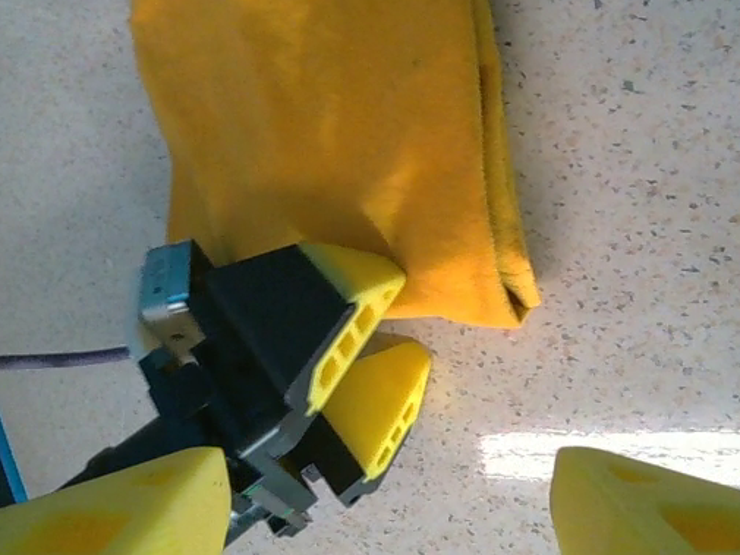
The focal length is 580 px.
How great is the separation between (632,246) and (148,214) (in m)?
0.302

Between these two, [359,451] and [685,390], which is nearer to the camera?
[685,390]

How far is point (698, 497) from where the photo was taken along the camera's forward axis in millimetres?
71

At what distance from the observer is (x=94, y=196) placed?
421 mm

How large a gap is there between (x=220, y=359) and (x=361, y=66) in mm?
128

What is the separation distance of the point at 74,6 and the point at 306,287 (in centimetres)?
31.7

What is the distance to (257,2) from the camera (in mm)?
248

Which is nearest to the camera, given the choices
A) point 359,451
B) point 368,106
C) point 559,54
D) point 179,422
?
point 179,422

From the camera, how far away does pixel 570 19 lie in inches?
7.93

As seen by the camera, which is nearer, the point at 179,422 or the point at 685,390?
the point at 179,422

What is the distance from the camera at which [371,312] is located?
0.674 ft

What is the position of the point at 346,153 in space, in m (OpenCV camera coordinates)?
(-0.010, -0.053, 0.243)

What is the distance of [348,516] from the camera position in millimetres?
339

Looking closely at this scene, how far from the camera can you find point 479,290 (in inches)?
8.80

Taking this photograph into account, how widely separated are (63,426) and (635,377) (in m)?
0.526

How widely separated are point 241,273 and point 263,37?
0.377 feet

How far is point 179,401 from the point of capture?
0.619ft

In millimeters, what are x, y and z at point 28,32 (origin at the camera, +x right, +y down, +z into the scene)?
(-254, -182, 422)

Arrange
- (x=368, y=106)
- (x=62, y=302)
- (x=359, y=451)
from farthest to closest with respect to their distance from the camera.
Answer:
(x=62, y=302) → (x=359, y=451) → (x=368, y=106)

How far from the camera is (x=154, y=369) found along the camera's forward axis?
0.203 m

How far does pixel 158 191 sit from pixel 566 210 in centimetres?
26.3

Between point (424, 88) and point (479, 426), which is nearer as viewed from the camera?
point (424, 88)

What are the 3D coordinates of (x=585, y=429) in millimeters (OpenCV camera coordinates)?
(89, 63, 236)
